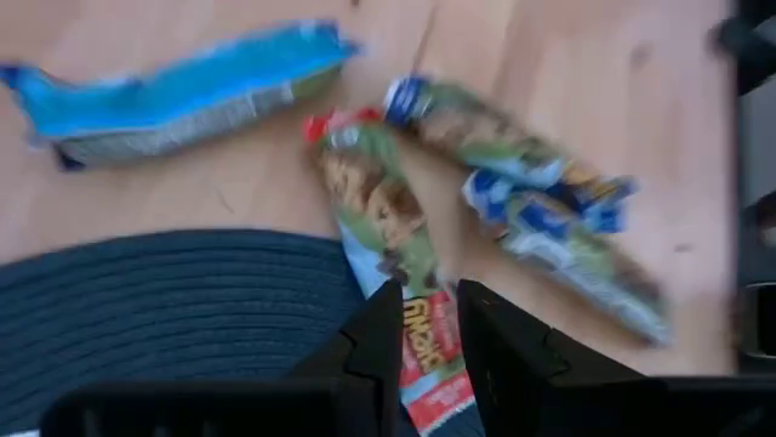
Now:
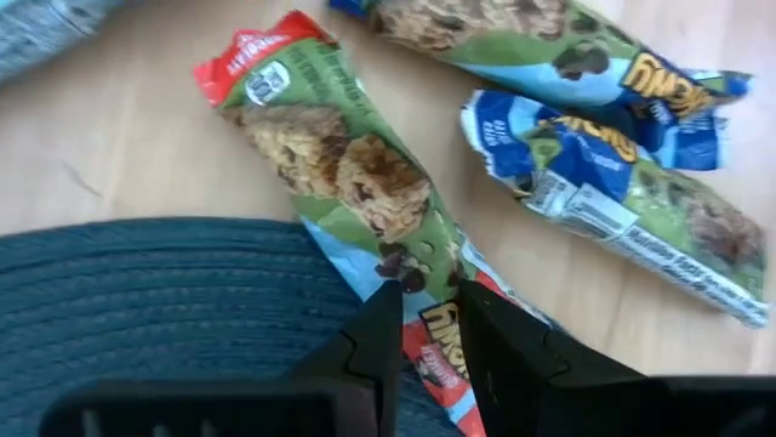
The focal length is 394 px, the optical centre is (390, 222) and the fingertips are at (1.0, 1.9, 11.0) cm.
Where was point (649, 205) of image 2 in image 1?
[582, 251]
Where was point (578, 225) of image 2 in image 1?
[536, 260]
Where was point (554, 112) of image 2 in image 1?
[519, 187]
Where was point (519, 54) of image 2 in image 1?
[497, 155]
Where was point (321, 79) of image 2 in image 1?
[376, 145]
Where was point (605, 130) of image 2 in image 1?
[552, 202]
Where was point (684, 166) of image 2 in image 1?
[602, 229]
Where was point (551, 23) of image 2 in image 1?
[514, 140]
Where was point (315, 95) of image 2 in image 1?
[370, 153]
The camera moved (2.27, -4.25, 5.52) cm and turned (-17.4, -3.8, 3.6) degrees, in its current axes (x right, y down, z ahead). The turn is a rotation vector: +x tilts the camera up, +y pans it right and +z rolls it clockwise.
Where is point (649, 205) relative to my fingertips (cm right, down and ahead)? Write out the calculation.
Match in image 1: (582, 251)
Lens distortion: small
Without the rotation = (582, 251) rotated by (17.4, 3.8, -3.6) degrees = (620, 114)
Disparity in y = 114 − 205 = -91 px
Pixels from centre = 114 − 222 = -108 px
Depth = (focal length × move down − pixels from centre × move ahead) / disparity = (394 × (-4.25) − (-108) × 5.52) / (-91) = (-1674.5 − (-596.16)) / (-91) = -1078.34 / (-91) = 11.8 cm
Right of the camera = (x − centre x) × depth / focal length = (649 − 390) × 11.8 / 394 = 7.8 cm
Down from the camera = (y − centre y) × depth / focal length = (205 − 222) × 11.8 / 394 = -0.5 cm
From the fingertips = (right, down, depth) − fingertips = (7.8, -0.5, 11.8) − (1.0, 1.9, 11.0) = (6.8, -2.4, 0.8) cm
Would the fingertips close on that exact spot? no
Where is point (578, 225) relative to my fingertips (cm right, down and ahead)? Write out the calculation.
Match in image 1: (536, 260)
Lens distortion: small
Without the rotation = (536, 260) rotated by (17.4, 3.8, -3.6) degrees = (568, 128)
Disparity in y = 128 − 225 = -97 px
Pixels from centre = 128 − 222 = -94 px
Depth = (focal length × move down − pixels from centre × move ahead) / disparity = (394 × (-4.25) − (-94) × 5.52) / (-97) = (-1674.5 − (-518.88)) / (-97) = -1155.62 / (-97) = 11.9 cm
Right of the camera = (x − centre x) × depth / focal length = (578 − 390) × 11.9 / 394 = 5.7 cm
Down from the camera = (y − centre y) × depth / focal length = (225 − 222) × 11.9 / 394 = 0.1 cm
From the fingertips = (right, down, depth) − fingertips = (5.7, 0.1, 11.9) − (1.0, 1.9, 11.0) = (4.7, -1.8, 0.9) cm
Would the fingertips close on that exact spot? no
